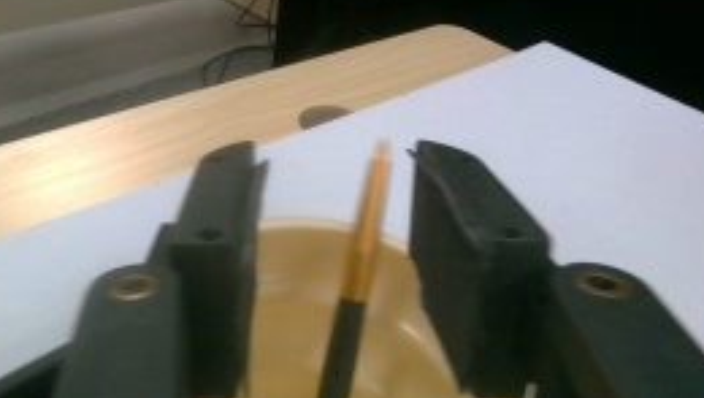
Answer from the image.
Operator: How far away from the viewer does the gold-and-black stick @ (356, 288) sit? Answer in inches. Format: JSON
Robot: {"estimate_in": 5.2}
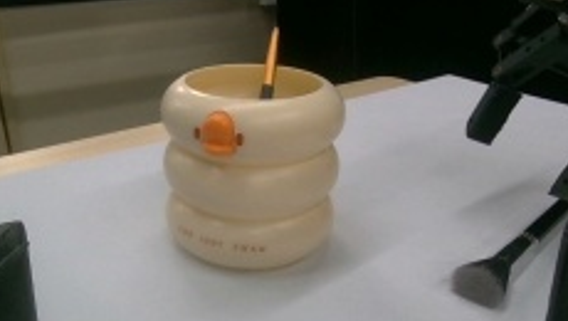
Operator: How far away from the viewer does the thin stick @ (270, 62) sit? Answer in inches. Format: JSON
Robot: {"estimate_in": 13.1}
